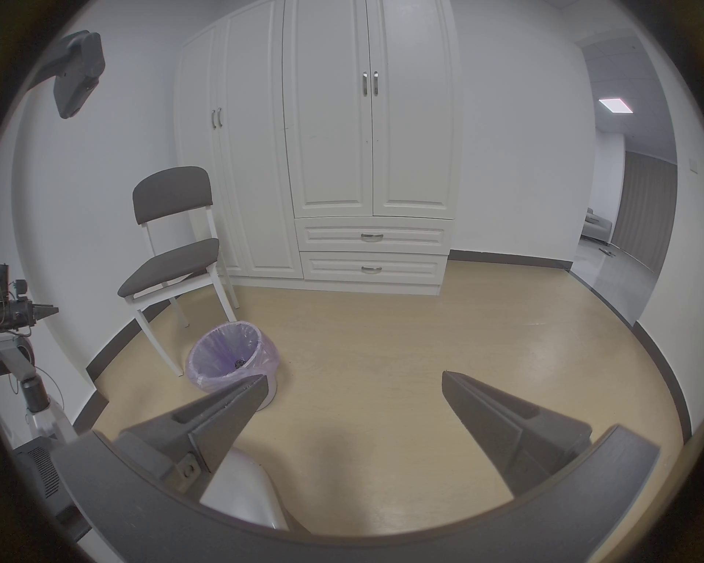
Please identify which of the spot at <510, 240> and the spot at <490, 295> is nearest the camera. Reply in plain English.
The spot at <490, 295>, I think.
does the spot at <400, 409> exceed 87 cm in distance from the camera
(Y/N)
N.
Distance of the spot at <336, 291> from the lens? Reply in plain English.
That's 114.0 cm.
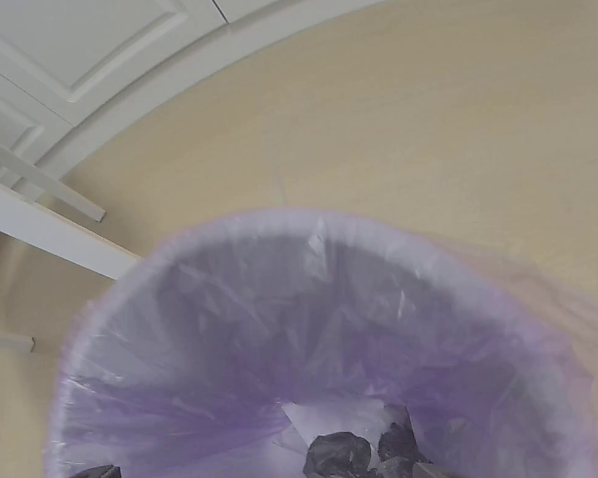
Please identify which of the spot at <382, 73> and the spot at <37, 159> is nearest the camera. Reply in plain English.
The spot at <382, 73>, I think.
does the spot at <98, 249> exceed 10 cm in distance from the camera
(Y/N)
Y.
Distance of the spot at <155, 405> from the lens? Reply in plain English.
That's 14.6 cm.
